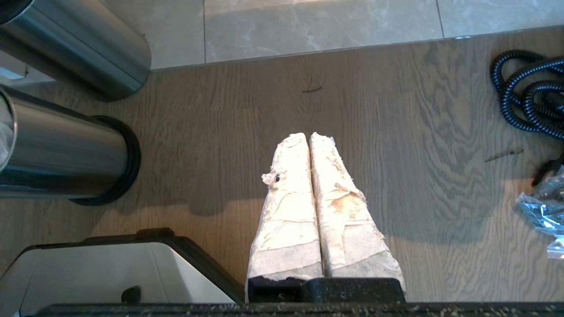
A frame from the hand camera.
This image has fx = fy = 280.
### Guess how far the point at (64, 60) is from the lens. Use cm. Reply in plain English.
55.5 centimetres from the camera.

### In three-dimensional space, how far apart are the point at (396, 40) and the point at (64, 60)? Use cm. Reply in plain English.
The distance is about 74.4 centimetres.

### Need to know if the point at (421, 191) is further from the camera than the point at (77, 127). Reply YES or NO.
YES.

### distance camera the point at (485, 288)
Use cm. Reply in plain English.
63.0 centimetres.

